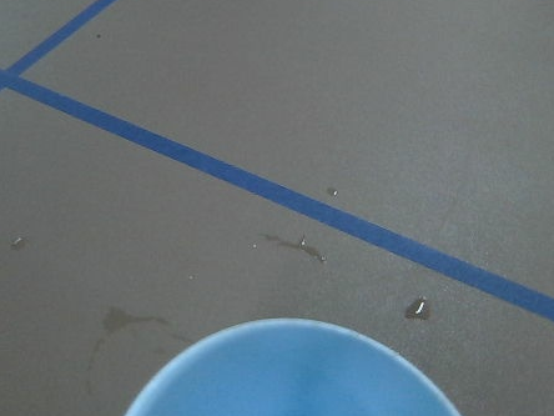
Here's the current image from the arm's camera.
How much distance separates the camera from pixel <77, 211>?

~253 millimetres.

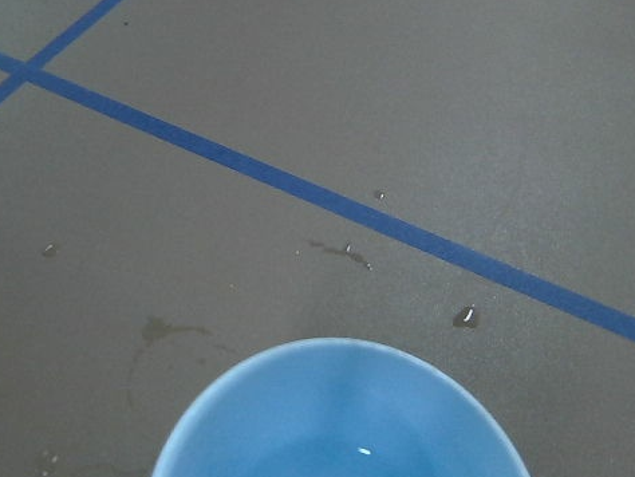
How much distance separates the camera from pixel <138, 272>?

~243 millimetres.

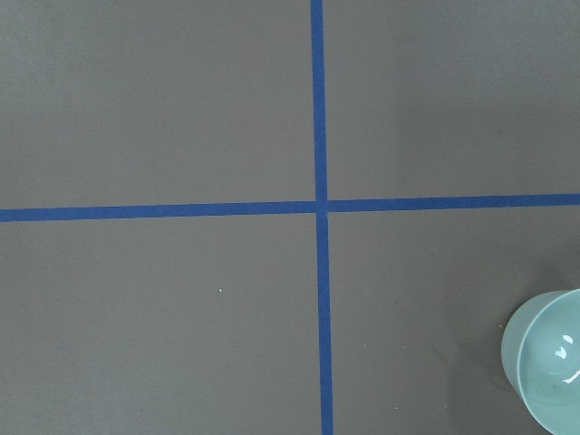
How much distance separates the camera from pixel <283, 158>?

~356 millimetres.

